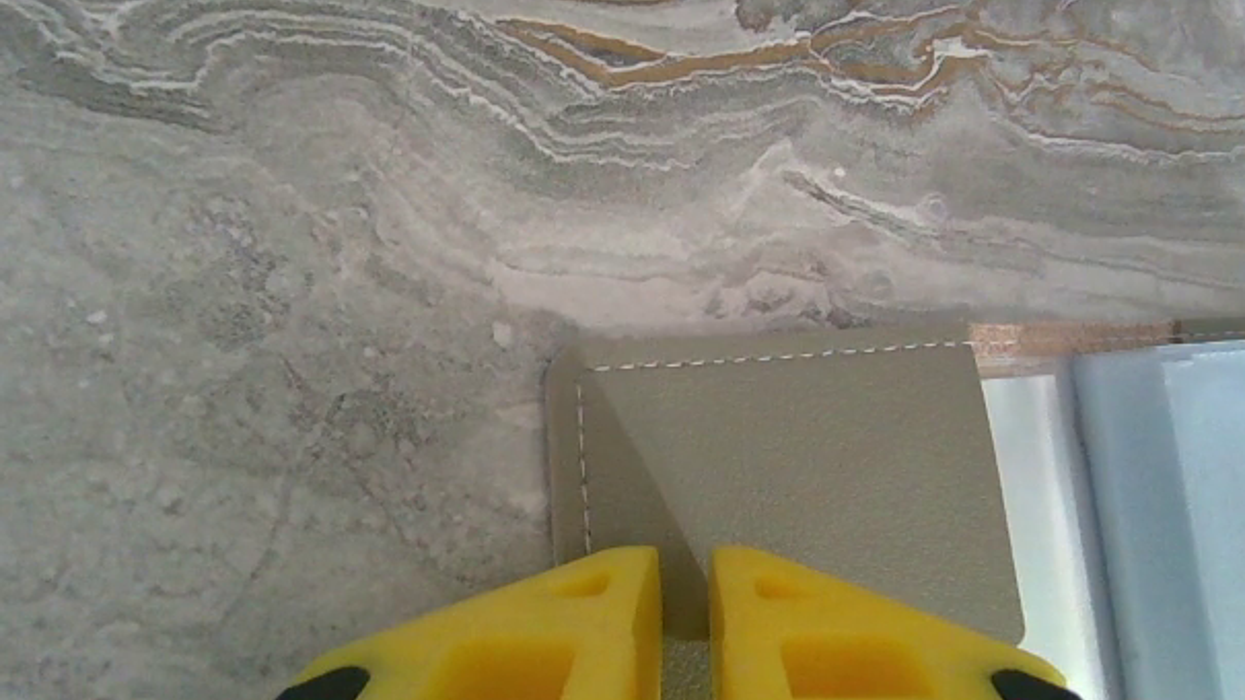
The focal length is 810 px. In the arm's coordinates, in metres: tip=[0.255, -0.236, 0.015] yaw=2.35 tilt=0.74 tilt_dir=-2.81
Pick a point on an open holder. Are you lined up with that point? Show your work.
Open holder: at (803, 472)
Where the gripper would land if lowered straight down: (669, 587)
Gap right in the image ≈ 0.018 m
Gap up in the image ≈ 0.013 m
Image right, in the arm's axes = (cos(yaw), sin(yaw)) = (cos(2.35), sin(2.35)) = (-0.703, 0.711)
Image up, in the arm's axes = (-sin(yaw), cos(yaw)) = (-0.711, -0.703)
Move = gap right * image right + gap up * image up = 0.018 * (-0.703, 0.711) + 0.013 * (-0.711, -0.703) = (-0.022, 0.004) m
New position = tip + move = (0.255, -0.236) + (-0.022, 0.004) = (0.233, -0.232) m
Distance to move = sqrt((-0.022)^2 + 0.004^2) = 0.022 m
Lined up (within 0.02 m)? 0.022 >= 0.02, so no
